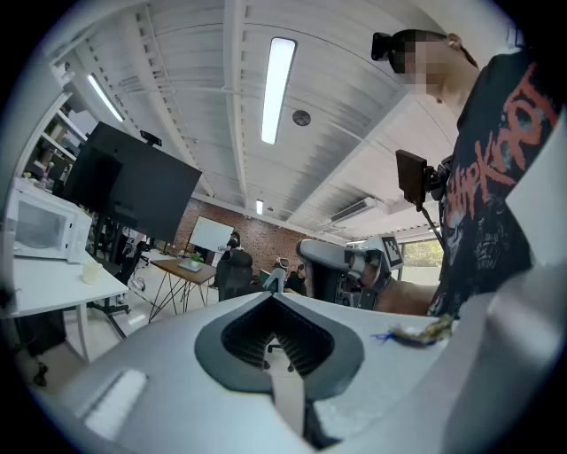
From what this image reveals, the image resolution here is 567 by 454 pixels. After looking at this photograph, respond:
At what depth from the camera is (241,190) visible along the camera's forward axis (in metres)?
3.673

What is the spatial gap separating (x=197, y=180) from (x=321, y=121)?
1.649 meters

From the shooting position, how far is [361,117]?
1.235 m

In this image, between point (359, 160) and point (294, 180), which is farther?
point (294, 180)

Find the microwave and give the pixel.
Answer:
(40,226)

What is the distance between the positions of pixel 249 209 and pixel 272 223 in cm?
103.0

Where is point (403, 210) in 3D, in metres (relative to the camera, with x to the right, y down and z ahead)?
(2.612, -0.315, 2.375)

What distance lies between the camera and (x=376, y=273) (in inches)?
6.74

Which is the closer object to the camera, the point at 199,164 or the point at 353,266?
the point at 353,266

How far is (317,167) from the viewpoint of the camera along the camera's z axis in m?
2.324

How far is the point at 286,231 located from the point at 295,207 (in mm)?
1337

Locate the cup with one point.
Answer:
(91,270)

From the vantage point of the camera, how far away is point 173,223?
0.967 meters

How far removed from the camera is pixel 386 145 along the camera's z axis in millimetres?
1452

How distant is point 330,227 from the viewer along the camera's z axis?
14.331 ft

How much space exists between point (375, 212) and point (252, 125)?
304.6cm

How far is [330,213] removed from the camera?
3.894 metres

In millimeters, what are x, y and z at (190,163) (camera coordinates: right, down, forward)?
(-2546, -1641, 2946)

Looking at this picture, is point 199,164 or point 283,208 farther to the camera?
point 283,208
